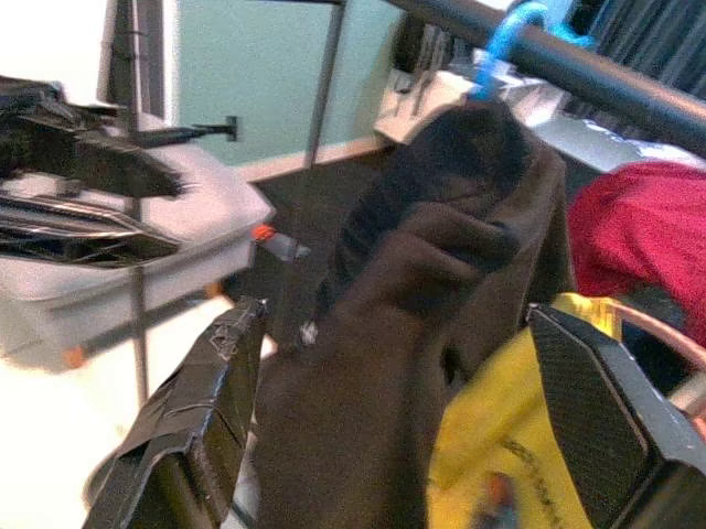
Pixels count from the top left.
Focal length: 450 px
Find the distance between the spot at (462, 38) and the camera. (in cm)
about 27.5 cm
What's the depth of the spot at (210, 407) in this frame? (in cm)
about 7.2 cm
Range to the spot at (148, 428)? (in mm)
about 69 mm
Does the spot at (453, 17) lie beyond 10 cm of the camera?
yes
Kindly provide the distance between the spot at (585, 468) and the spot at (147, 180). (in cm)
about 23.0 cm
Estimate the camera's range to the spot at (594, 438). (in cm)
about 8.0 cm
